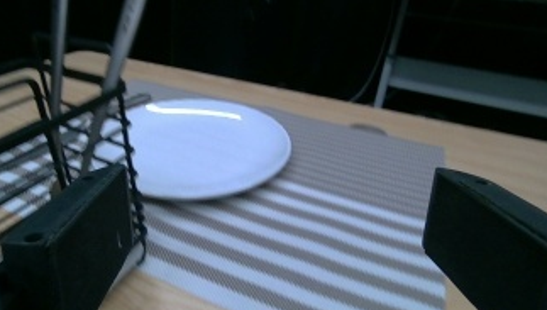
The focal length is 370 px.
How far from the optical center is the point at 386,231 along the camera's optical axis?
303 mm

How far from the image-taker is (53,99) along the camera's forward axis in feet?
0.629

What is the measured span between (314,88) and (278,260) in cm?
197.9

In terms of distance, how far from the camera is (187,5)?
4.746ft

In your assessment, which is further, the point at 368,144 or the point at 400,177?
the point at 368,144

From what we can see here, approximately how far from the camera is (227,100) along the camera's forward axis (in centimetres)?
51.2

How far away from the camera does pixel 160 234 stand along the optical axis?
0.912ft

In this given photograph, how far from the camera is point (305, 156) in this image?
39.4 centimetres

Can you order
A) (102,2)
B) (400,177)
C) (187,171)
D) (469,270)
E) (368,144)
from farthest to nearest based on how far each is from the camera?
1. (102,2)
2. (368,144)
3. (400,177)
4. (187,171)
5. (469,270)

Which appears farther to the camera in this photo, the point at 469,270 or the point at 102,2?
the point at 102,2

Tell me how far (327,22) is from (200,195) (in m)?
1.871

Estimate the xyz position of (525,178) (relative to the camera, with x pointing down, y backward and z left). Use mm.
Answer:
(24, -393, -256)

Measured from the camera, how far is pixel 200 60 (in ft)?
5.323

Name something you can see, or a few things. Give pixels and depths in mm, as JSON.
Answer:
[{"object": "plate", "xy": [204, 146], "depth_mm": 388}]

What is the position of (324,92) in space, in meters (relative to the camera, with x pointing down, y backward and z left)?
(-0.362, -2.161, -0.288)

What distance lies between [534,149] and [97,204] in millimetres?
512

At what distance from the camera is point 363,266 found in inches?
10.57

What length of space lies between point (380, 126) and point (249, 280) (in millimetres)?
299
